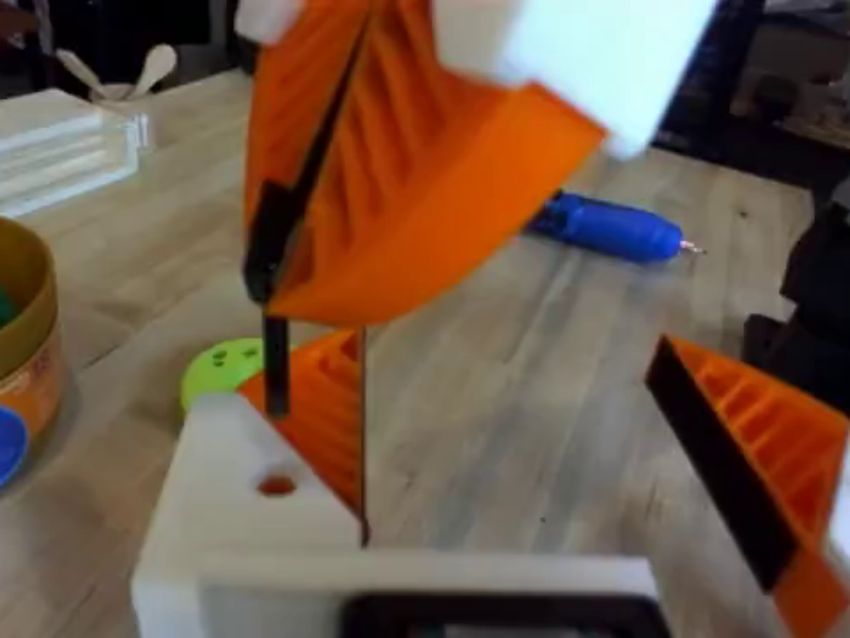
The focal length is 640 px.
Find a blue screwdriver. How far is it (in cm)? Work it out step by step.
Location: (622, 231)
Opposite edges: (612, 254), (625, 206)
Apparent size = √((625 - 612)² + (254 - 206)²) = 50 px
Real size ≈ 4.5 cm
Distance from the camera = focal length × real size / apparent size = 640 × 4.5 / 50 = 57.6 cm
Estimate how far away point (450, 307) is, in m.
0.51
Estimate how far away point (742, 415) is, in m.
0.14
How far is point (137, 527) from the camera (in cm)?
32.0
